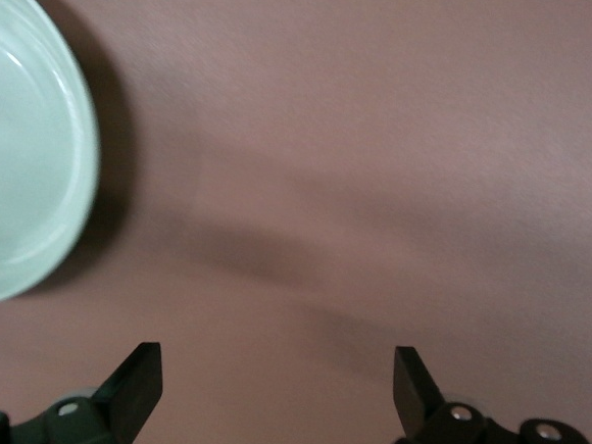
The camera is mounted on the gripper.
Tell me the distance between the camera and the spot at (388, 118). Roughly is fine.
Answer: 22 cm.
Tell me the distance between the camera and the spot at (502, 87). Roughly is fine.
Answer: 21 cm.
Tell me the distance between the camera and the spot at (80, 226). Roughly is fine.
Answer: 21 cm.
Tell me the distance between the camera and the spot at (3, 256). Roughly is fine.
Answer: 25 cm.
